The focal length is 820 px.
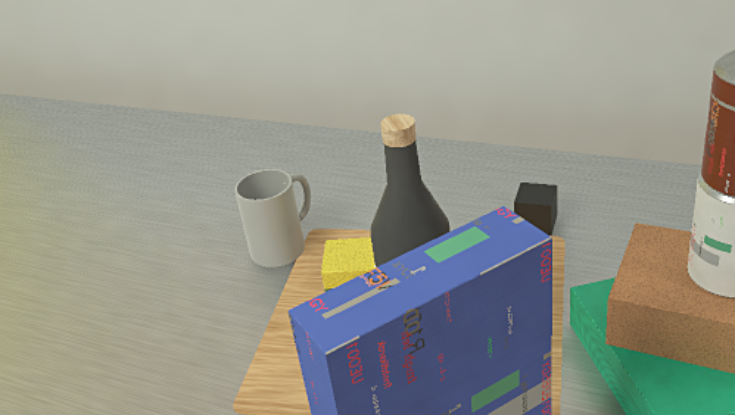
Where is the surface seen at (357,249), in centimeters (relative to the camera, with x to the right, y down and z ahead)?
(-1.3, 5.2, 102.1)

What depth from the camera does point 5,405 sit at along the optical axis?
91.9 cm

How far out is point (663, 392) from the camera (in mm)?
764

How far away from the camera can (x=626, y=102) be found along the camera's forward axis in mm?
1236

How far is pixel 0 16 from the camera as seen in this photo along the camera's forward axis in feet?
5.452

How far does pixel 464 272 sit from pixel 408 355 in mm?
70

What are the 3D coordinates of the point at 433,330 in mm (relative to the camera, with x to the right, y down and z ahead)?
(46, 86, 581)

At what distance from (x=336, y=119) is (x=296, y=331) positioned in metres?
0.927

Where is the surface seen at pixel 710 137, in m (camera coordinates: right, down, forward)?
(0.285, -0.058, 0.699)

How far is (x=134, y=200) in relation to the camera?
125.0cm

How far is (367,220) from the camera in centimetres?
113.5

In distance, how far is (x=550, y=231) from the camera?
1.056 m

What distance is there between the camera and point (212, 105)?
5.141 feet

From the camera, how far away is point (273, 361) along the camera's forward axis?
3.040 ft

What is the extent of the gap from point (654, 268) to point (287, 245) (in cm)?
45.2
